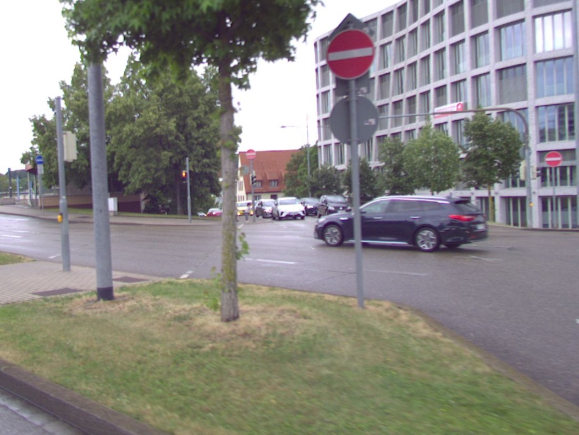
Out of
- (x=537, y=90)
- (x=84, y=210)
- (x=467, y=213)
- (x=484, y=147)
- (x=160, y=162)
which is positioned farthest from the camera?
(x=537, y=90)

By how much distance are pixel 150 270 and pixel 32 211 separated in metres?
32.4

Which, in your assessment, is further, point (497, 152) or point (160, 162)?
point (160, 162)

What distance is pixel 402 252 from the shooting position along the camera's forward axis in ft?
49.4

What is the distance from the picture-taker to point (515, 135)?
101ft

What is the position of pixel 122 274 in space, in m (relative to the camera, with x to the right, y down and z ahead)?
(-3.34, 1.12, 10.65)

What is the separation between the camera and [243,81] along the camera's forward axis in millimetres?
5473

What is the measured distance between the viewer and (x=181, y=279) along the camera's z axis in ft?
31.7

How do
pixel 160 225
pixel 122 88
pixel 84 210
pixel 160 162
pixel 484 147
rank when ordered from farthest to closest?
pixel 84 210 > pixel 122 88 > pixel 160 162 > pixel 484 147 > pixel 160 225

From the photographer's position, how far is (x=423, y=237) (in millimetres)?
15372

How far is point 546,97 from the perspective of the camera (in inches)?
1915

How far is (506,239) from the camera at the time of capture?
14.4m

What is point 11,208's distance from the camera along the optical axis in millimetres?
42409

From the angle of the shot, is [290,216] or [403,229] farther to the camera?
[290,216]

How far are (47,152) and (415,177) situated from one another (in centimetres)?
2562

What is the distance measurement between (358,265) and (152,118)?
72.3 feet

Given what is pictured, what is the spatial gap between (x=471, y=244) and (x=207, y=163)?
75.7ft

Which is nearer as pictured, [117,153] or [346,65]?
[346,65]

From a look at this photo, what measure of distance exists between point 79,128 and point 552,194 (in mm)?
37910

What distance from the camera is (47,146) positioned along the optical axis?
3473 cm

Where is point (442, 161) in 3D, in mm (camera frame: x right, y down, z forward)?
(9680, -3598, 38007)

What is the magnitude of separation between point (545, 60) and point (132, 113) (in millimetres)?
35286

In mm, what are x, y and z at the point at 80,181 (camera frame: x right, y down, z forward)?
(-15454, -2542, 38663)
